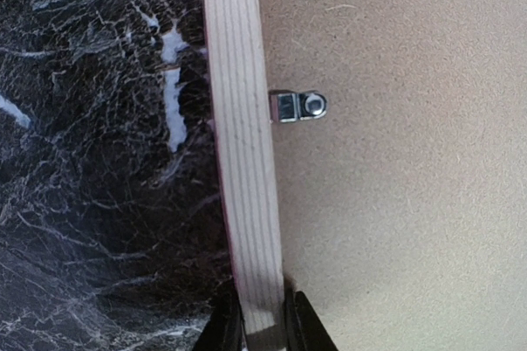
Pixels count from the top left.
<question>Which direction, up or down in its own view, must the hand go to point right at the small metal clip at pixel [290, 106]?
1. up
2. down</question>
<answer>1</answer>
<question>How far sideways must you move the gripper to be aligned with the small metal clip at pixel [290, 106]?</question>
<answer>Right 0.008 metres</answer>
<question>Along the approach direction, how far is the small metal clip at pixel [290, 106] past the fingertips?
1. 0.098 metres
2. 0.048 metres
3. 0.024 metres
4. 0.199 metres</question>
<answer>3</answer>
